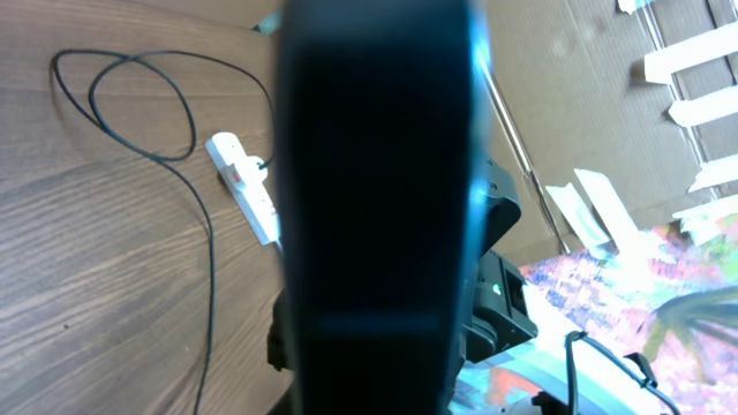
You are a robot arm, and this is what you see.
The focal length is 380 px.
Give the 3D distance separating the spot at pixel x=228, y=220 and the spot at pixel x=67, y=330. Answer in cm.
About 27.2cm, straight-line.
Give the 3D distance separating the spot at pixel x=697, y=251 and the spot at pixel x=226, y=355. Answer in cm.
About 97.4cm, straight-line.
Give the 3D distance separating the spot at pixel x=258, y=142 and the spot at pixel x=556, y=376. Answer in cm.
About 65.3cm, straight-line.
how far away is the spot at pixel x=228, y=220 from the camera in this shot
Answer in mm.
Roughly 617mm.
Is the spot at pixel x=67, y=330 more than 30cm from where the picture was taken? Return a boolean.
true
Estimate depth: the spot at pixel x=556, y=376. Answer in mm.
It's about 317mm away.
